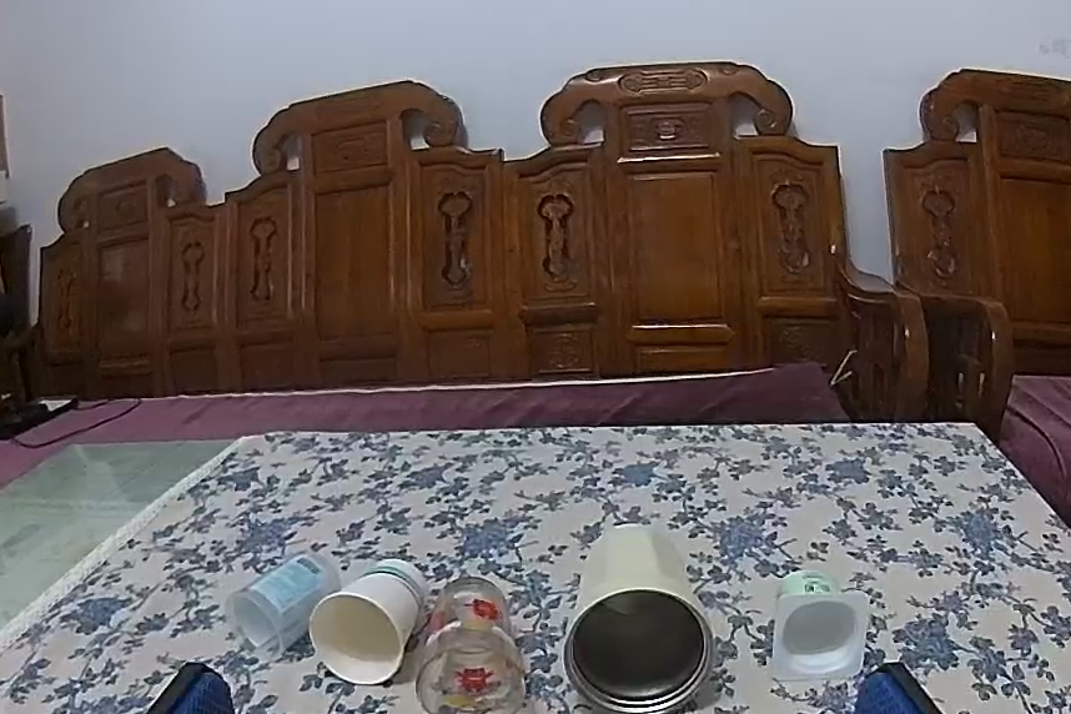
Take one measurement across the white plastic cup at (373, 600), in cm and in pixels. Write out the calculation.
Physical size ≈ 9.4 cm
Endpoints: (338, 675), (394, 559)
Apparent size = √((394 − 338)² + (675 − 559)²) = 129 px
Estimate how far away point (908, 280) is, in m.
1.428
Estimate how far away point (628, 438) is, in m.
0.908
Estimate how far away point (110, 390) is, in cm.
185.4
